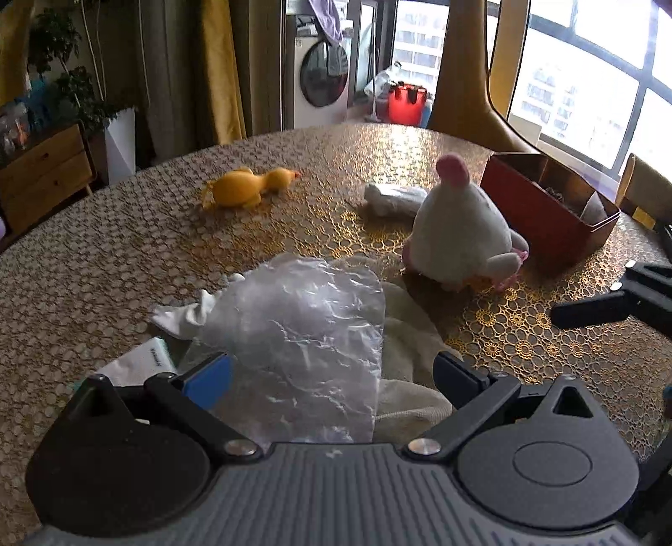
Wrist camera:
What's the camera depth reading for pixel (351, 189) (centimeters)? 38.7
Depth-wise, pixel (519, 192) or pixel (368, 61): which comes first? pixel (519, 192)
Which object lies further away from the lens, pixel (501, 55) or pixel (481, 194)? pixel (501, 55)
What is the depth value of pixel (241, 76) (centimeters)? 128.4
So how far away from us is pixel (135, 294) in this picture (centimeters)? 24.7
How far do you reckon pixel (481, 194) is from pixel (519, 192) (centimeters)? 16.1
